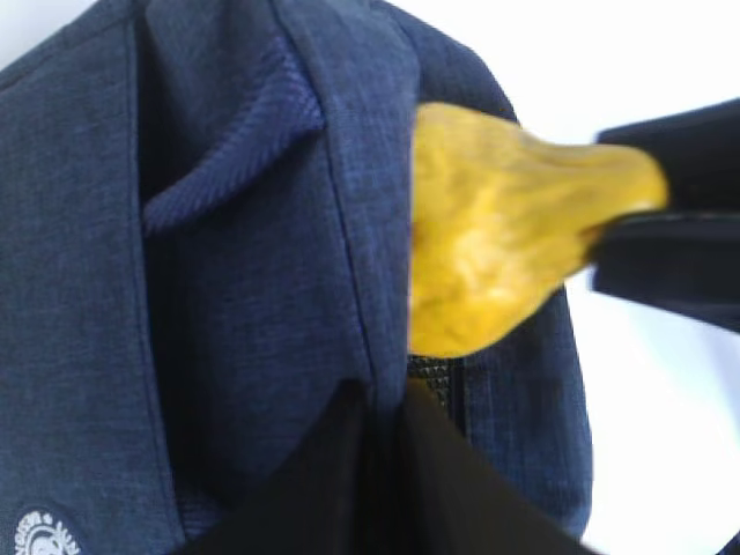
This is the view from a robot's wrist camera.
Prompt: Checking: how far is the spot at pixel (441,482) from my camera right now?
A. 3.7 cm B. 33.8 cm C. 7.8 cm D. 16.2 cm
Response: C

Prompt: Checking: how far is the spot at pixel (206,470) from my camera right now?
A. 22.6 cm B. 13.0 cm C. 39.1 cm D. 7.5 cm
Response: B

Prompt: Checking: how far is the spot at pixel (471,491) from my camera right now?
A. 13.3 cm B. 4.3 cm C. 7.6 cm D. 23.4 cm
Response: C

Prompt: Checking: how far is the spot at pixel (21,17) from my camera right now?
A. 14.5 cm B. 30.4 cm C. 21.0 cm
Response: B

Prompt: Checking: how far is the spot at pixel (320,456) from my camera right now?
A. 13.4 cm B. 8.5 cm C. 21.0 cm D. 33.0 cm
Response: B

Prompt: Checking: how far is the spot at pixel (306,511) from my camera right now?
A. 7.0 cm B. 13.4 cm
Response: A

